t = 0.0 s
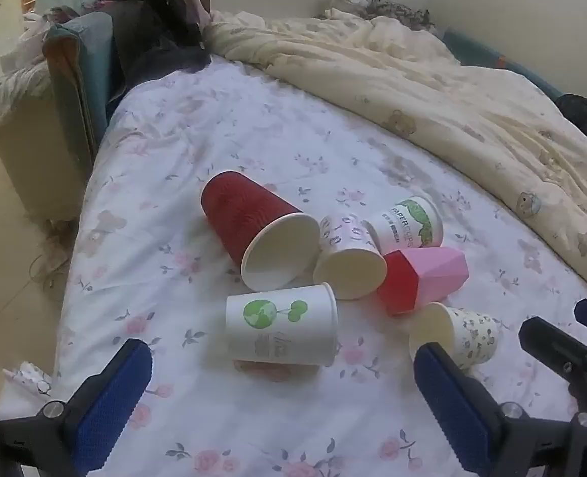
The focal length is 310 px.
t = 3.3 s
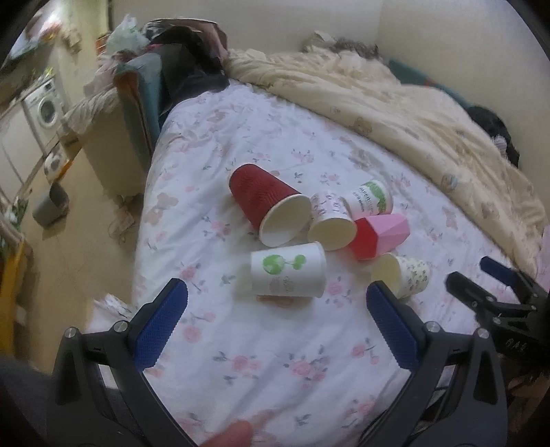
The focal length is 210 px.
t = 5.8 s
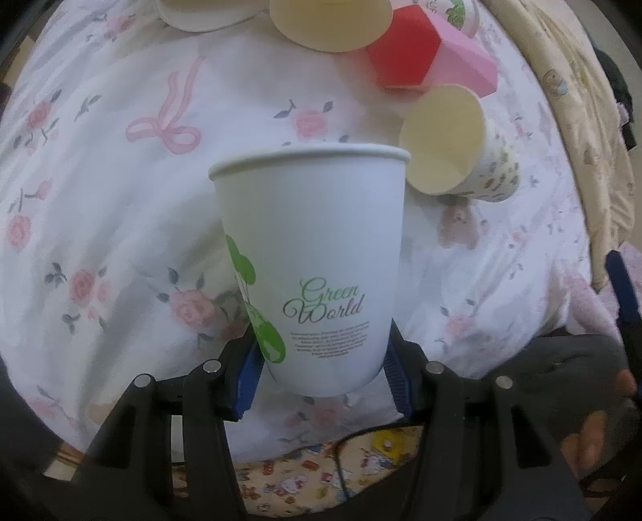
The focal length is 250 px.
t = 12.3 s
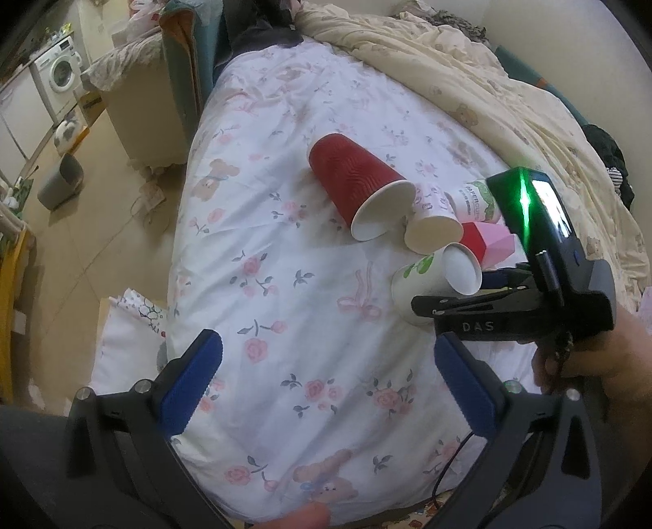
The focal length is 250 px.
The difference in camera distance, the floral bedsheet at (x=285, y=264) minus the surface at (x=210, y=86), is -4.3 inches.
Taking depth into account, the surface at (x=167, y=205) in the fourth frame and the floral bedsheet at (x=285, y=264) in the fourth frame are 31.2 inches apart.
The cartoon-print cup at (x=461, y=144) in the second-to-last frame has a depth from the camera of 4.1 inches.
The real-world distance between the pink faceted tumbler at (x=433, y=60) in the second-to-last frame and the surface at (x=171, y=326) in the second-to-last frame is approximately 8.0 inches.
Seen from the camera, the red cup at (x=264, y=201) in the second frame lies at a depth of 10.5 inches.
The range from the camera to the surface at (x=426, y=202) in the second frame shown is 15.8 inches.
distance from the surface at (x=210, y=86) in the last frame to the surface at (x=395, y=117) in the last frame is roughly 14.7 inches
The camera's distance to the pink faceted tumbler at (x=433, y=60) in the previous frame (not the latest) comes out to 3.8 inches.
